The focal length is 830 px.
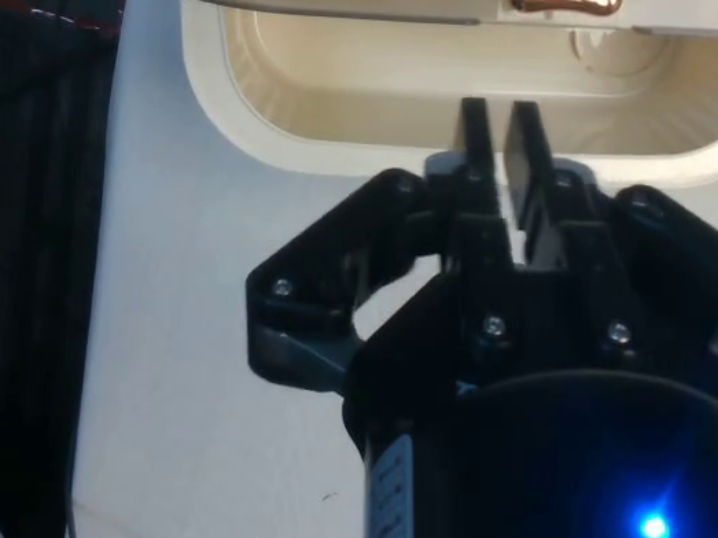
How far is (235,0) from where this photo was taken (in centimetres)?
33.4

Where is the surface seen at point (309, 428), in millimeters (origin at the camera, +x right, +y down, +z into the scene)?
(-43, 138, 724)

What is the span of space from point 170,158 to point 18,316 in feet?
3.210

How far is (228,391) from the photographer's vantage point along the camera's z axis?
2.334 ft

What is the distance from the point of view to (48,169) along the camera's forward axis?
1383 mm

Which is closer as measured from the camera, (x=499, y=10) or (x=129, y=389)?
(x=499, y=10)

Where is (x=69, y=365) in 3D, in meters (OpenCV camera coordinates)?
(-0.520, 0.174, 1.519)

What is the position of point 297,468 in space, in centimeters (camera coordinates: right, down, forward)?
(-5.4, 17.6, 74.0)

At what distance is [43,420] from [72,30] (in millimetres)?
704

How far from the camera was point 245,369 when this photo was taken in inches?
27.68

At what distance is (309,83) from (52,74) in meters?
0.659

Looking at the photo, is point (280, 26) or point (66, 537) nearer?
point (280, 26)

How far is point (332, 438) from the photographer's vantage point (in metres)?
0.727

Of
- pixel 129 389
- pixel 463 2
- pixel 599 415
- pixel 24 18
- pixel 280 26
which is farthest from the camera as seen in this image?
pixel 24 18

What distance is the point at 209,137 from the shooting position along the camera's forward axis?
62.9 centimetres

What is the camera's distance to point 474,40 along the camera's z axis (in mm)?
595

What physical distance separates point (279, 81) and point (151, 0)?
107 millimetres

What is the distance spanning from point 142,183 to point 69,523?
328 millimetres

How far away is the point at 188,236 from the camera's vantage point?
0.659 meters

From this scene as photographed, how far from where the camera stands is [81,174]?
4.542ft

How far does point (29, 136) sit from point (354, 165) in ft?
3.429

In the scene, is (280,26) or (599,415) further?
(280,26)

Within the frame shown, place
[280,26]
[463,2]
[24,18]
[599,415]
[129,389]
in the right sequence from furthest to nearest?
[24,18] > [129,389] > [280,26] > [463,2] > [599,415]
